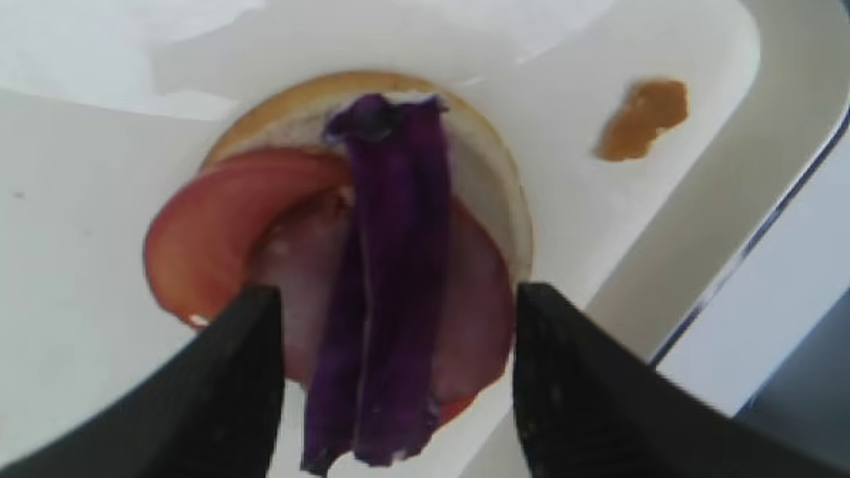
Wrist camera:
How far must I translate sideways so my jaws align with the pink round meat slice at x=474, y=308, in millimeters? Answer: For the pink round meat slice at x=474, y=308: 17 mm to the right.
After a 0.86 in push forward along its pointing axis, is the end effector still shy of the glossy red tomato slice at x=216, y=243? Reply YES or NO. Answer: YES.
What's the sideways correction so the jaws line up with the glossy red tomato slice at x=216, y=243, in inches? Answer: 1.7 in to the left to line up with the glossy red tomato slice at x=216, y=243.
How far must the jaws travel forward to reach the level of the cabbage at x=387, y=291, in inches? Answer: 0.8 in.
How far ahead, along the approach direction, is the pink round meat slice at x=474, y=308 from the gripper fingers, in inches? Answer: 1.3 in from the fingertips.
